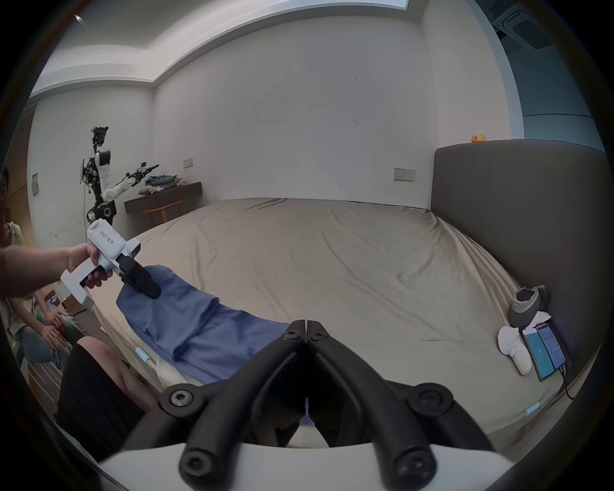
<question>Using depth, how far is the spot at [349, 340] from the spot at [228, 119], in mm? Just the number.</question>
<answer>1903</answer>
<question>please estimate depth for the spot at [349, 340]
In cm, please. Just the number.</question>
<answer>29.7</answer>
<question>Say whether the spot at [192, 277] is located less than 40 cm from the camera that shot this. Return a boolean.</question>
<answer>False</answer>
